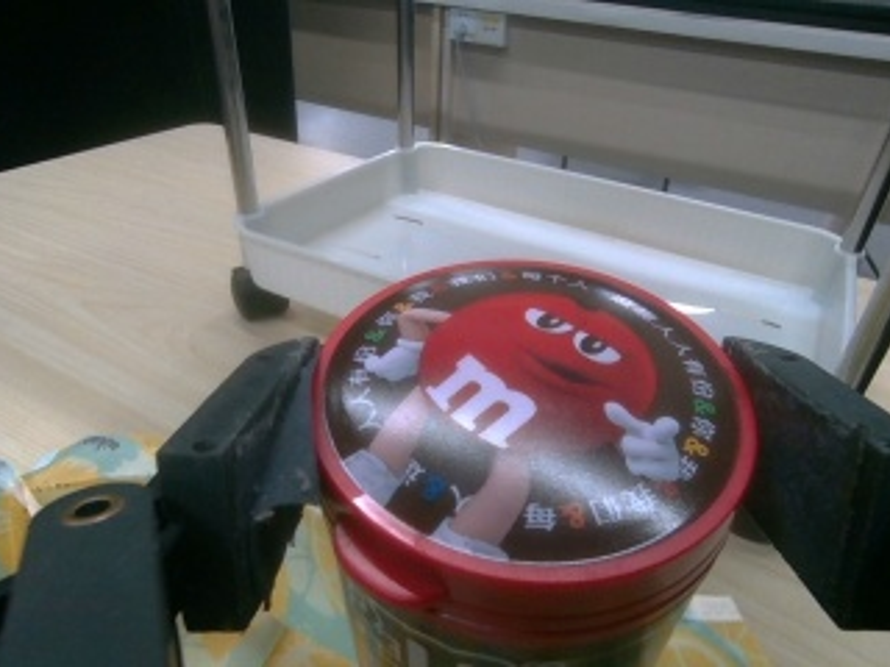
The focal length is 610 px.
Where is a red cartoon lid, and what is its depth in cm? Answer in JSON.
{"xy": [535, 429], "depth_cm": 7.8}
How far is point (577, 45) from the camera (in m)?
1.582
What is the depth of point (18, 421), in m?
0.307
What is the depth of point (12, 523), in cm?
18.9
